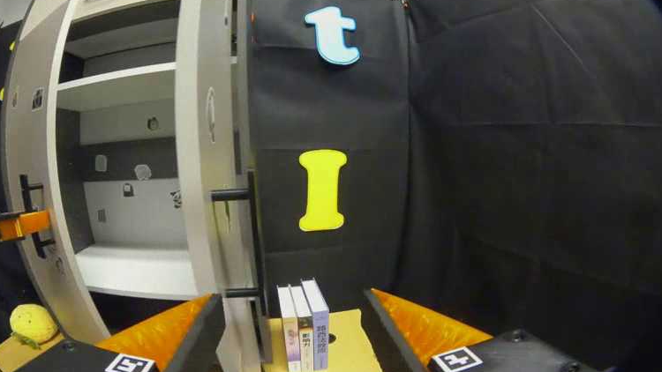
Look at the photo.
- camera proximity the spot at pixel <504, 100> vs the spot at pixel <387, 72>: the spot at pixel <504, 100>
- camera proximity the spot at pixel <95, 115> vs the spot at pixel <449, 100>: the spot at pixel <95, 115>
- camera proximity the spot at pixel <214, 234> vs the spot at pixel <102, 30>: the spot at pixel <214, 234>
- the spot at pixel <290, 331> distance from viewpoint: 20.0 inches
